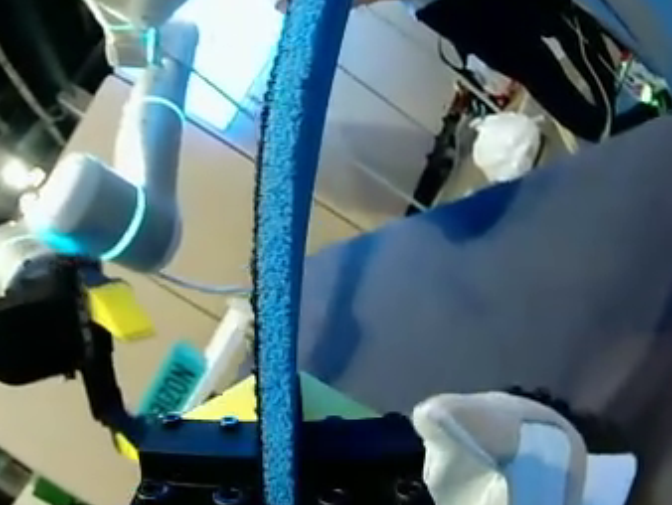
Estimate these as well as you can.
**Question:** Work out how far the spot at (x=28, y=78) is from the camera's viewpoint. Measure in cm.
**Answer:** From the lens, the spot at (x=28, y=78) is about 396.6 cm away.

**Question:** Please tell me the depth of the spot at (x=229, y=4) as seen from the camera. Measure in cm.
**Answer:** Seen from the camera, the spot at (x=229, y=4) lies at a depth of 158.1 cm.

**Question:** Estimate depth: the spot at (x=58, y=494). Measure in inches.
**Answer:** The spot at (x=58, y=494) has a depth from the camera of 166.2 in.

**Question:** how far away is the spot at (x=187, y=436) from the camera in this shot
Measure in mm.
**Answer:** Relative to the camera, the spot at (x=187, y=436) sits at a depth of 75 mm.

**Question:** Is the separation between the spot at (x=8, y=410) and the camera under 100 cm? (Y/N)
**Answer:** N

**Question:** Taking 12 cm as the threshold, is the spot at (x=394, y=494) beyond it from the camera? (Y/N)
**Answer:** N

